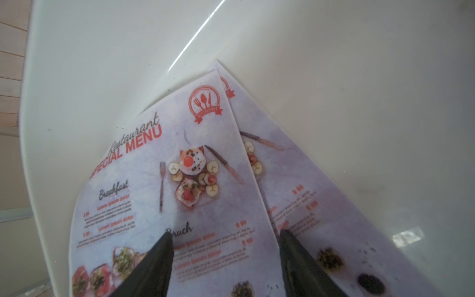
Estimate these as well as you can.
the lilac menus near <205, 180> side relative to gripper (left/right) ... left
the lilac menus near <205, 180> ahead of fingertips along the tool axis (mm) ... 18
